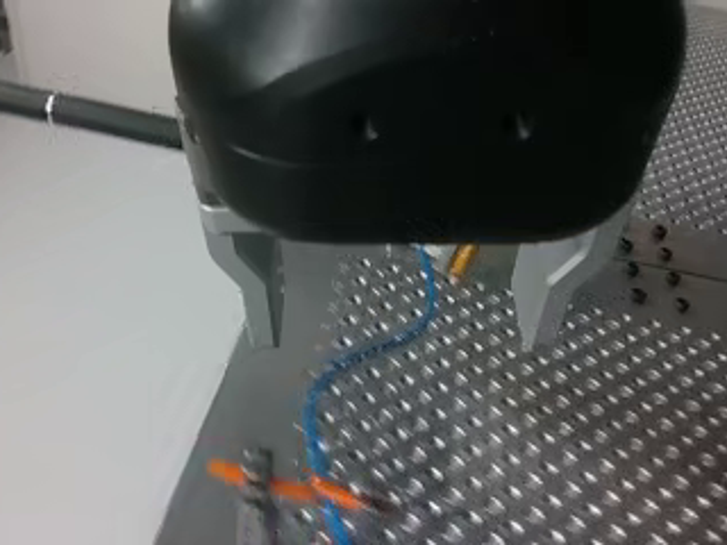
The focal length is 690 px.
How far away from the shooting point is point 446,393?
0.40 m

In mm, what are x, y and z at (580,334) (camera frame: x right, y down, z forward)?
(142, 41, 453)

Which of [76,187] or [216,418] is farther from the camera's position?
[76,187]

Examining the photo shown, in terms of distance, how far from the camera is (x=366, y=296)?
0.45 m

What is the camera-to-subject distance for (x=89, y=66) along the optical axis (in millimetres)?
1834

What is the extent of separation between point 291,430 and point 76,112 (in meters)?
0.43

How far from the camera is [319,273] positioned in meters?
0.46

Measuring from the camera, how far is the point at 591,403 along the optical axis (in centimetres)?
40.7

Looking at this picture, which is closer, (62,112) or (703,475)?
(703,475)

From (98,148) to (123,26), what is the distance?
0.34m

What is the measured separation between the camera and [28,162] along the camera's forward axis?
5.236ft

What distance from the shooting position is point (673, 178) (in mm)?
640

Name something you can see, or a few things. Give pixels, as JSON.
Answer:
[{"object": "orange clip", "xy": [287, 487]}, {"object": "cable", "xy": [373, 350]}]

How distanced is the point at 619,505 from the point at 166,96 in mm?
1740

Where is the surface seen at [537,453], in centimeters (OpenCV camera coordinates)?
(9.4, 9.8, 37.4)

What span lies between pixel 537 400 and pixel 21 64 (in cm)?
188.3

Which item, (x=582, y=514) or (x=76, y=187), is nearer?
(x=582, y=514)

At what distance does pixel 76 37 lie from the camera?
1788mm
